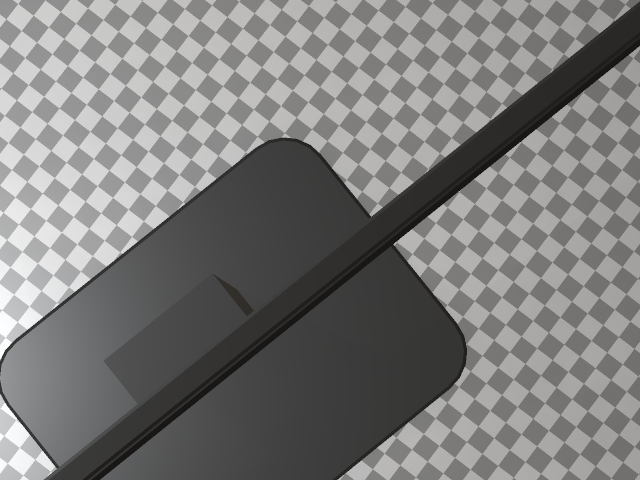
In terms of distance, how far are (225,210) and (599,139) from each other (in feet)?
0.694

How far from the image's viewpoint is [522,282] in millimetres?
982

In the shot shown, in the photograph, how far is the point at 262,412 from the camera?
0.967m

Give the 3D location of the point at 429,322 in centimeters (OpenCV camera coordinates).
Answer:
(6.0, 4.5, 97.0)

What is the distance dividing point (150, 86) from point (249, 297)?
130mm

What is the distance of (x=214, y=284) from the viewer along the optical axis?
70.0 cm

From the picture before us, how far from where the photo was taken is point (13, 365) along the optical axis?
38.06 inches

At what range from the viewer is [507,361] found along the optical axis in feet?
3.214

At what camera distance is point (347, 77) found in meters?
0.987

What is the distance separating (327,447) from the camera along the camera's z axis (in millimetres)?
966

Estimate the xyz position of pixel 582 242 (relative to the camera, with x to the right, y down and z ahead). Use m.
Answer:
(0.146, 0.001, 0.984)

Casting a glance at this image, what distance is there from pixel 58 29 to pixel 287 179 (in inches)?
6.03

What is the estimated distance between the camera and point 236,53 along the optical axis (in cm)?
98.7

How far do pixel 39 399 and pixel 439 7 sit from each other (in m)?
0.309

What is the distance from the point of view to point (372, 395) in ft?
3.176

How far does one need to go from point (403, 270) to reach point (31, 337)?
206 millimetres

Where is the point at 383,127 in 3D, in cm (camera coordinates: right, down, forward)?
(3.5, -6.3, 98.6)

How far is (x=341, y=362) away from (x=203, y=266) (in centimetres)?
9.2
